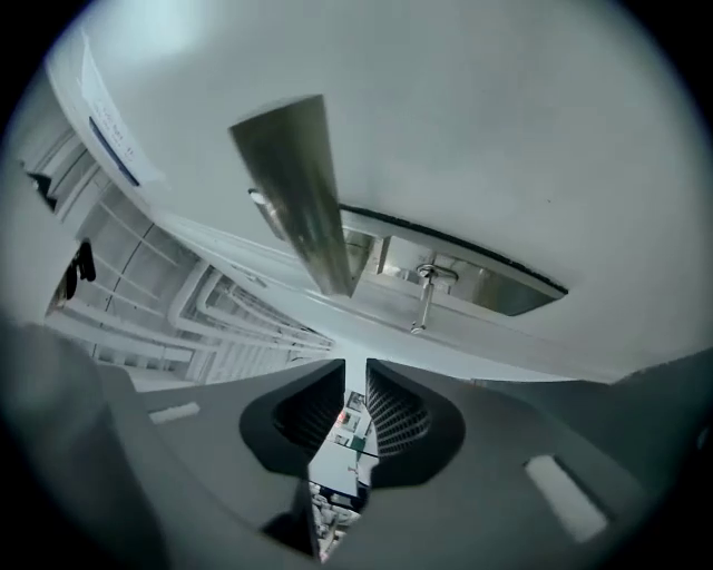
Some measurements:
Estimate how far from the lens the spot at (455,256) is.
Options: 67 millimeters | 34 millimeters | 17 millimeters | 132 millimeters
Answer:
132 millimeters
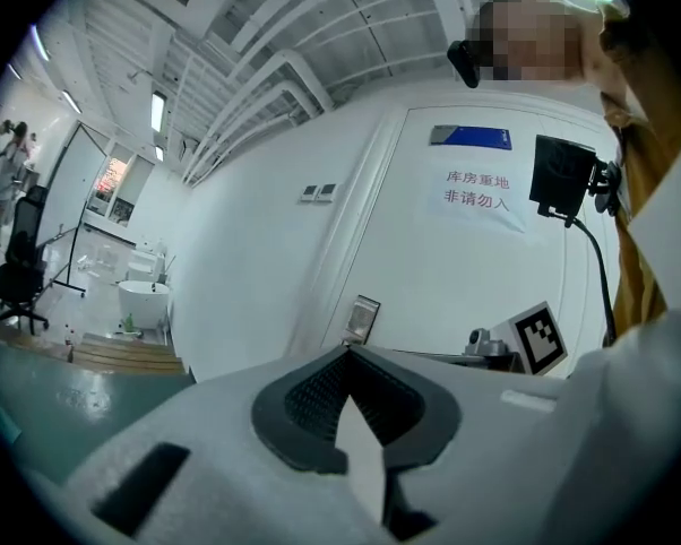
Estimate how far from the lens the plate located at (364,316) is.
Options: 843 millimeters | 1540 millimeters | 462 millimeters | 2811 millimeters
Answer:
462 millimeters
